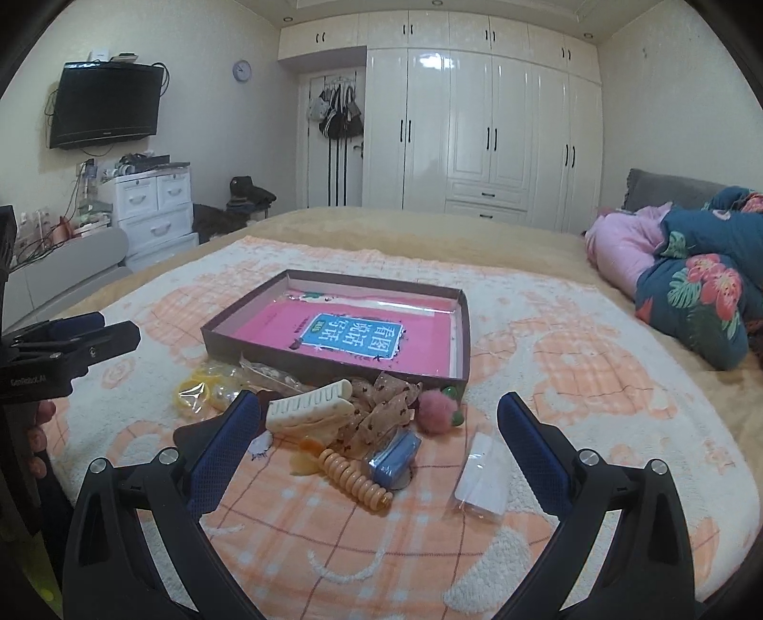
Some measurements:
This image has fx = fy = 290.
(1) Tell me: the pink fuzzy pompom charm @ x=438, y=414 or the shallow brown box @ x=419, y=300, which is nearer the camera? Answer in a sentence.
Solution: The nearer one is the pink fuzzy pompom charm.
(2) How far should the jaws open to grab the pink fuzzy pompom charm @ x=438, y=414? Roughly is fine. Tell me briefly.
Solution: 4 centimetres
